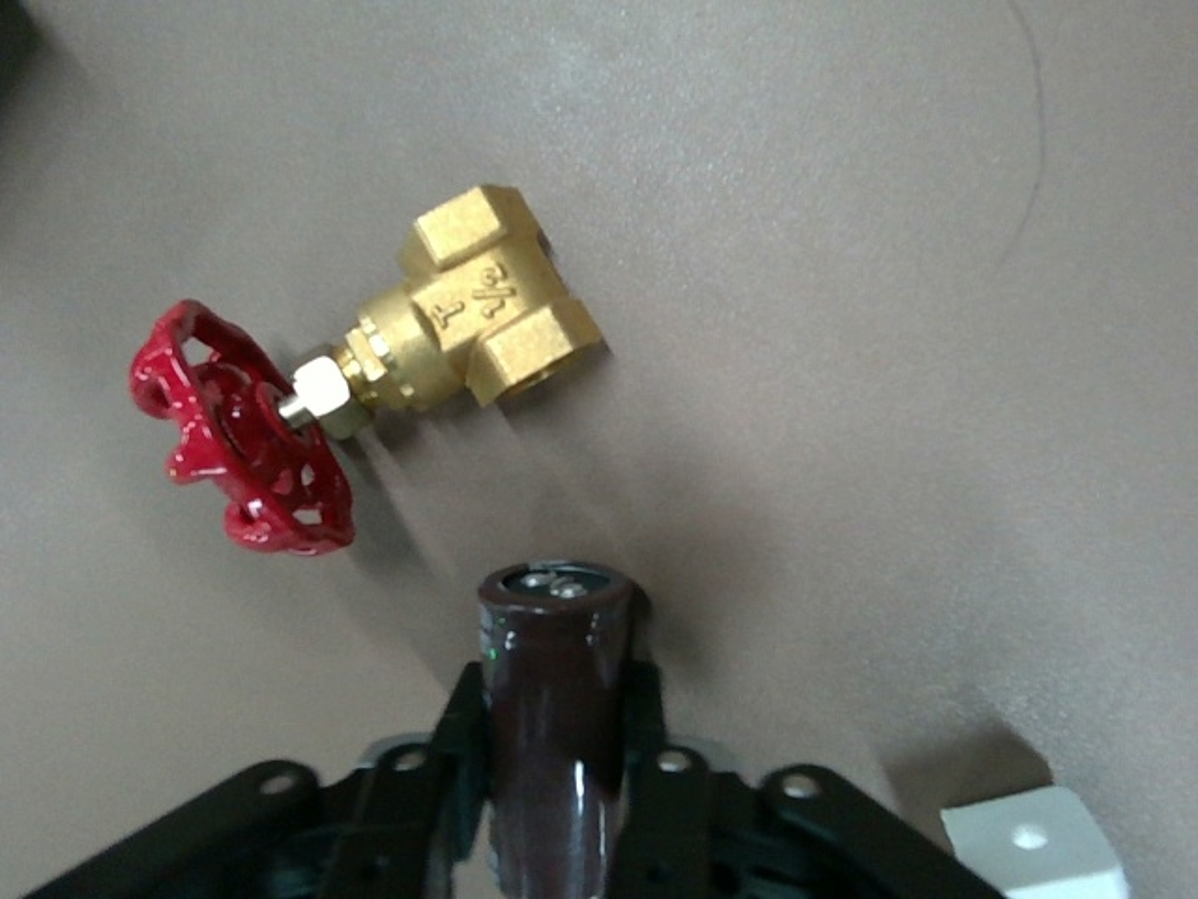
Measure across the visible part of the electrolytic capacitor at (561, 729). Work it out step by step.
True size ≈ 2.4 cm
Edge pixels: (491, 729), (622, 729)
Size in pixels = 622 - 491 = 131 px
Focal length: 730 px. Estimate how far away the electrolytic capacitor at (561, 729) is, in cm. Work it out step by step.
Depth = focal length × true size / size in pixels = 730 × 2.4 / 131 = 13.4 cm
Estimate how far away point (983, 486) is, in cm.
14.3
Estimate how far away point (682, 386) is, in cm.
14.9
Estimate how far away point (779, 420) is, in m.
0.147
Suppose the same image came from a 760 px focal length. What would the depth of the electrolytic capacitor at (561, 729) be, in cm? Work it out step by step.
Depth = focal length × true size / size in pixels = 760 × 2.4 / 131 = 13.9 cm
